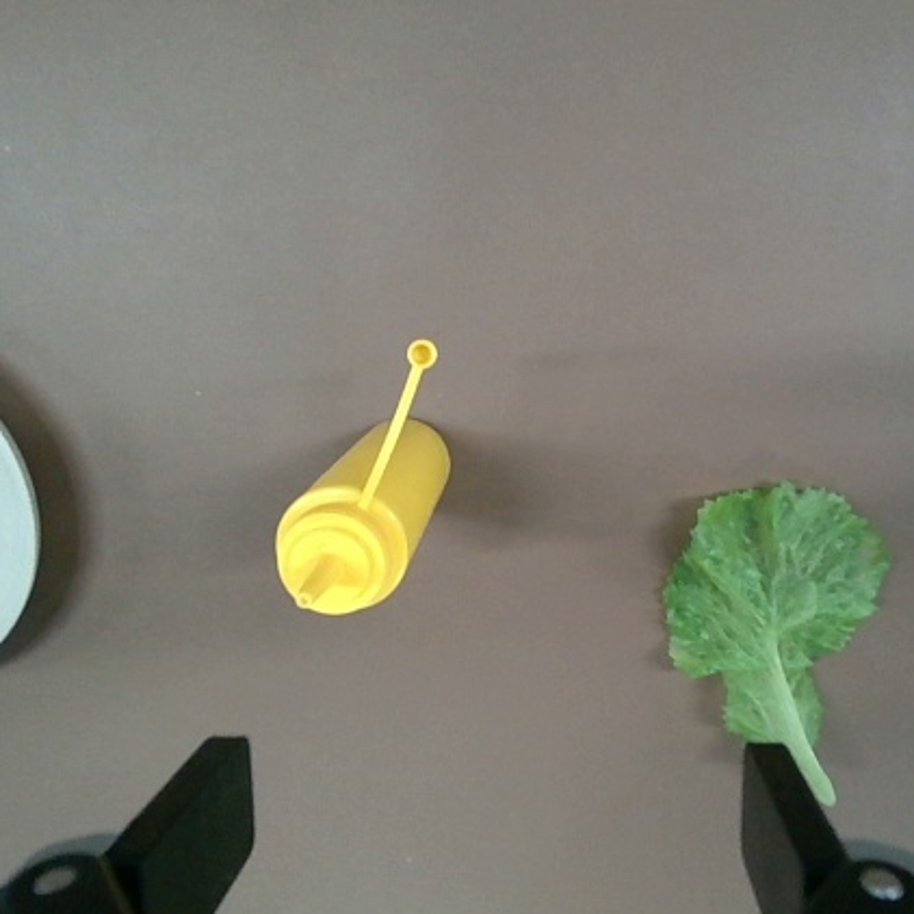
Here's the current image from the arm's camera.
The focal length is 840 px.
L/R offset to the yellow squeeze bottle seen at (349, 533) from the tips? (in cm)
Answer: 6.0 cm to the left
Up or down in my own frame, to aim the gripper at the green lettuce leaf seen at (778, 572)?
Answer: down
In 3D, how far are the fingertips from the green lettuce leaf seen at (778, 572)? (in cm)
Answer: 29.7 cm
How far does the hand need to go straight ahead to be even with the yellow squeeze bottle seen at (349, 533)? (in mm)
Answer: 128 mm
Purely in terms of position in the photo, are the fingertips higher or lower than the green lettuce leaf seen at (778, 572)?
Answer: lower
